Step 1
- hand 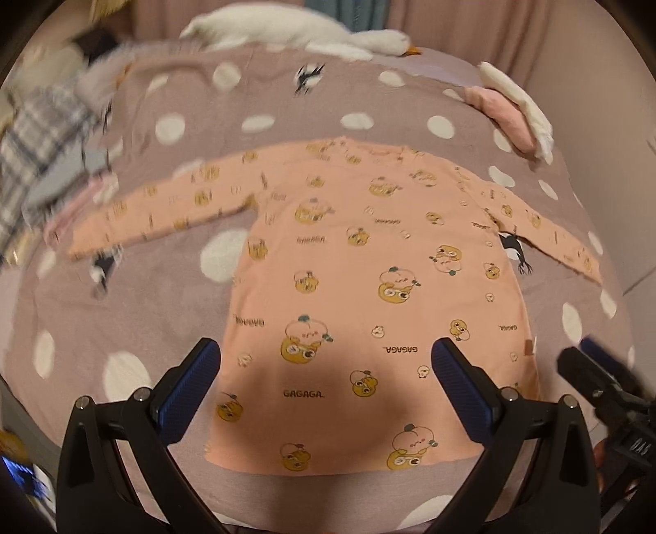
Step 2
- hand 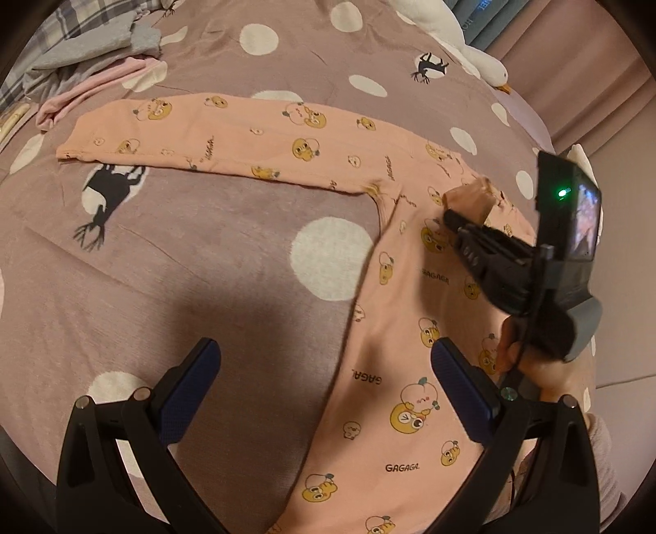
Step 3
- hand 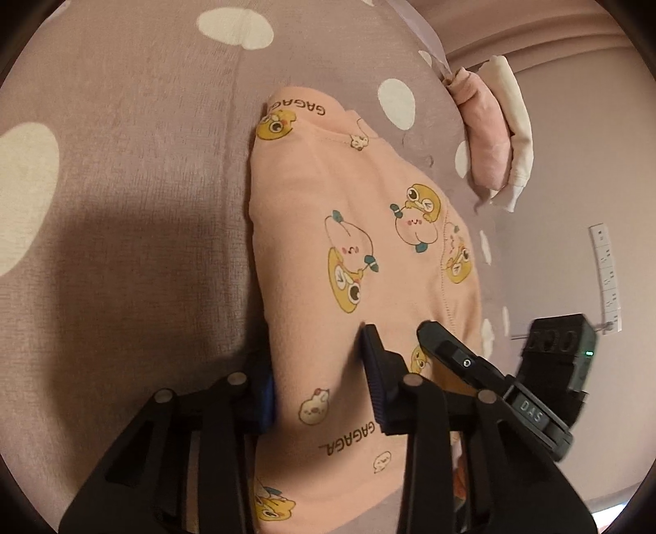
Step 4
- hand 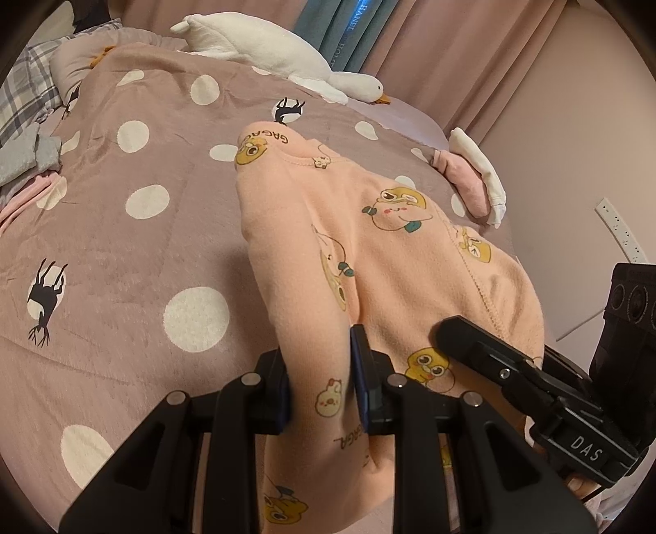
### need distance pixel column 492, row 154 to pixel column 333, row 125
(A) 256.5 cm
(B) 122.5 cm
B

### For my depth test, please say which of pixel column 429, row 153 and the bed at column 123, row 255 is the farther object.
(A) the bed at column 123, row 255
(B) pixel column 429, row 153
B

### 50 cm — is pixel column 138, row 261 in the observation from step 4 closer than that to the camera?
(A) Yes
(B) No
A

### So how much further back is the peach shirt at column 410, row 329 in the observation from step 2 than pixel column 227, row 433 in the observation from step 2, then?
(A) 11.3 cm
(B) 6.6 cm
B

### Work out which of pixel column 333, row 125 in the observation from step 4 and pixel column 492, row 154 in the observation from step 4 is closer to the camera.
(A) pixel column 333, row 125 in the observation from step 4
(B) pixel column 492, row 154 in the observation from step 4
A

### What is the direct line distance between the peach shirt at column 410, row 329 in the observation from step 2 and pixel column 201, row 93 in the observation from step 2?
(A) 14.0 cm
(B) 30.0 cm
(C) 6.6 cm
B

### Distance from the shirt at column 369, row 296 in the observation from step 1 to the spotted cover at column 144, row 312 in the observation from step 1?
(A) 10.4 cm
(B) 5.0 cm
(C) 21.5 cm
C

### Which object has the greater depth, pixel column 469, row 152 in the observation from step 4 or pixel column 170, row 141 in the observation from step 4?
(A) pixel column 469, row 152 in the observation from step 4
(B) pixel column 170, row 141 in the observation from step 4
A

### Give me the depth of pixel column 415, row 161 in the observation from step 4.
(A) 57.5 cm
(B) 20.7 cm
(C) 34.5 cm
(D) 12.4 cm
A

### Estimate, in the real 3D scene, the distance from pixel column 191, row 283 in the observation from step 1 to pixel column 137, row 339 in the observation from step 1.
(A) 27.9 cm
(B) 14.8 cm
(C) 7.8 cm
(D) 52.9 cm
C

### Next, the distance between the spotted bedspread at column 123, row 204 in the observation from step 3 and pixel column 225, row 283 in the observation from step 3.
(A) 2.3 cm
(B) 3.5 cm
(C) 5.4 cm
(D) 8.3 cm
C

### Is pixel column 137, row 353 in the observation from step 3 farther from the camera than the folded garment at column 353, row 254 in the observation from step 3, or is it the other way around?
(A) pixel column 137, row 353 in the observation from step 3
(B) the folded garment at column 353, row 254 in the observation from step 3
B

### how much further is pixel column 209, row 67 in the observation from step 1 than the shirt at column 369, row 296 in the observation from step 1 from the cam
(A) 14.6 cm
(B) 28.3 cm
A

